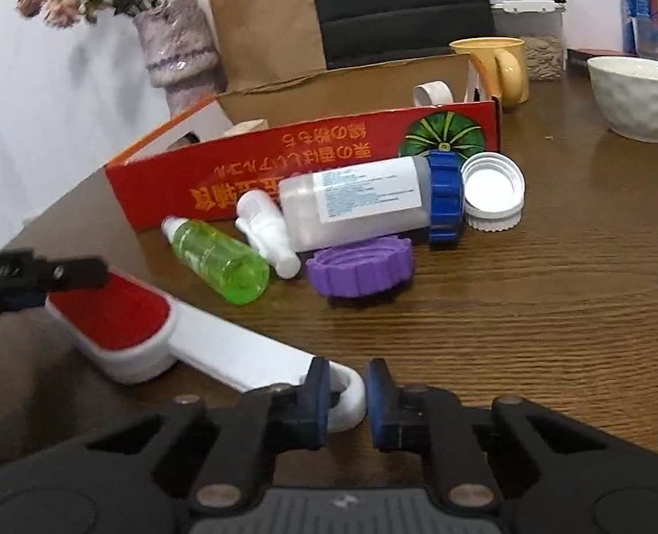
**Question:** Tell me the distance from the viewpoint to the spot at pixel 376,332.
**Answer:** ~20.7 centimeters

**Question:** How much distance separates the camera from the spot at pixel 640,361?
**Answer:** ~14.8 centimeters

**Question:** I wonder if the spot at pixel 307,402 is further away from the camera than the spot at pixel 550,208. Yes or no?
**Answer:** no

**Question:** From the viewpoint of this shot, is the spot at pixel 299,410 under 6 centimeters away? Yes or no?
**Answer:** no

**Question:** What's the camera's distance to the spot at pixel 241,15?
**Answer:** ~64.1 centimeters

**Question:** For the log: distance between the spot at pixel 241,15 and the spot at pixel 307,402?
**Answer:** ~72.8 centimeters

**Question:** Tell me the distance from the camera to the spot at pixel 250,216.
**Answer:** ~28.8 centimeters

